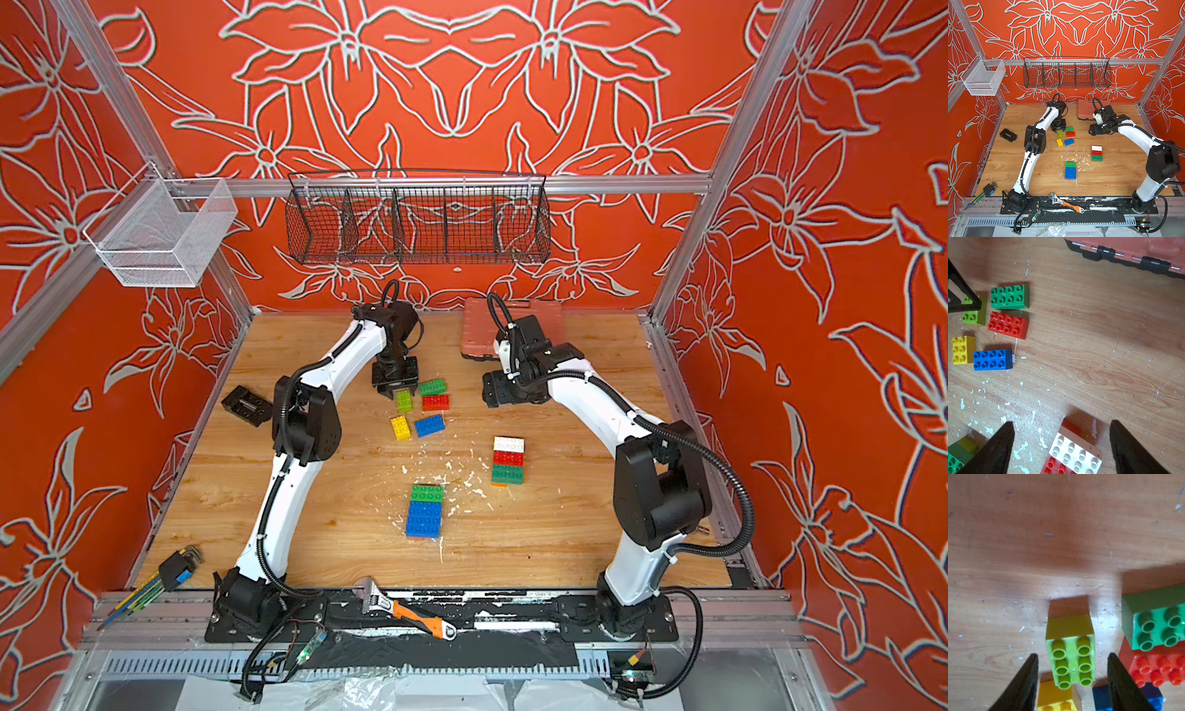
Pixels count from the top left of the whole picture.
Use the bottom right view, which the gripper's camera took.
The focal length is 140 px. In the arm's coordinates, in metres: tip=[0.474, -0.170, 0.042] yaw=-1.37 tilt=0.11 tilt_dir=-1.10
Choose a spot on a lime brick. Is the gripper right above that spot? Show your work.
Lime brick: pixel (1070, 650)
Where the gripper would land: (1072, 659)
Error right in the image ≈ -0.001 m
Error up in the image ≈ 0.008 m
Image right, in the arm's axes = (cos(yaw), sin(yaw)) = (cos(-1.37), sin(-1.37)) = (0.199, -0.980)
Image up, in the arm's axes = (-sin(yaw), cos(yaw)) = (0.980, 0.199)
Move = error right × image right + error up × image up = -0.001 × (0.199, -0.980) + 0.008 × (0.980, 0.199) = (0.008, 0.003) m
Target = tip + move = (0.474, -0.170) + (0.008, 0.003) = (0.482, -0.167) m
Distance to move = √(0.008² + 0.003²) = 0.009 m
Lined up (within 0.02 m)? 0.009 < 0.02, so yes
